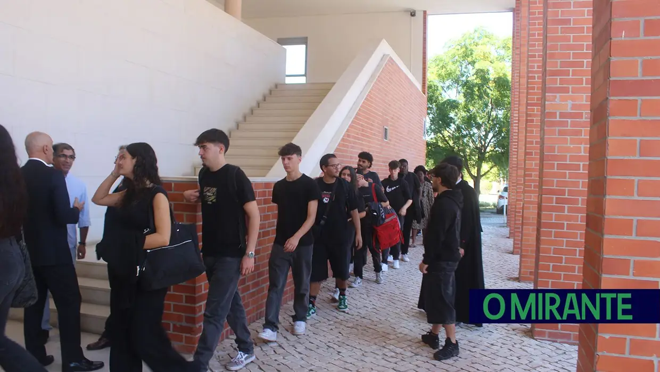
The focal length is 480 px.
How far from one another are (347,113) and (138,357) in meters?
6.42

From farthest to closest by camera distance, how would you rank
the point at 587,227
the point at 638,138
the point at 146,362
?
the point at 146,362, the point at 587,227, the point at 638,138

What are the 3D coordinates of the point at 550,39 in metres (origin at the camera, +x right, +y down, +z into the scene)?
(2.28, -1.51, 5.00)

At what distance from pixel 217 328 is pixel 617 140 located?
3037mm

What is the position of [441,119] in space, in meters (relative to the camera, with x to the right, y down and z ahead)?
(6.45, -3.83, 27.94)

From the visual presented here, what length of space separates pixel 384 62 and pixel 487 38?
19793 mm

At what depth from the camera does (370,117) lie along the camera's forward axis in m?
10.2

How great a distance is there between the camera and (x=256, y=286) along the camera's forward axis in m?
5.45

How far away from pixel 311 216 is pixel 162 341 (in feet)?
6.29

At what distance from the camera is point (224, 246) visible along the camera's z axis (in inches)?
152

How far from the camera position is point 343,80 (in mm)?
9391

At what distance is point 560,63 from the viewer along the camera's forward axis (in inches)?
197

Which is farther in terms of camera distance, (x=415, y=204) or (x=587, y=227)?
(x=415, y=204)

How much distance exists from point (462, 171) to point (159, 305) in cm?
409

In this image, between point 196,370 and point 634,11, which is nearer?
point 634,11

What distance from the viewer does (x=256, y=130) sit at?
981 centimetres

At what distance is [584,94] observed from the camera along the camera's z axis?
4.96 metres

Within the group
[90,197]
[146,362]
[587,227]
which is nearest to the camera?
[587,227]

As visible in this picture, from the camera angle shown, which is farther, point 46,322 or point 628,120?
point 46,322

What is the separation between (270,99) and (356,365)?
813 cm

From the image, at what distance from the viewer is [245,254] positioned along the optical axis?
3883 millimetres

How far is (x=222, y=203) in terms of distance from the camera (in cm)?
385

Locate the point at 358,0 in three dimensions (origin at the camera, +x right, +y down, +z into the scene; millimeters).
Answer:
(1140, -7406, 19344)
